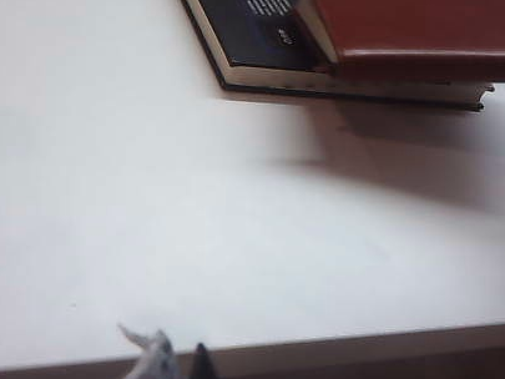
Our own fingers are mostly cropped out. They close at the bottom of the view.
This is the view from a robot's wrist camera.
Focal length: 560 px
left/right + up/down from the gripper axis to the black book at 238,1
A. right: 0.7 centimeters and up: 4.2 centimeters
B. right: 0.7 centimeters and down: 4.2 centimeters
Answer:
B. right: 0.7 centimeters and down: 4.2 centimeters
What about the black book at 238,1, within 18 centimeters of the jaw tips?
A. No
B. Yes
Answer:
A. No
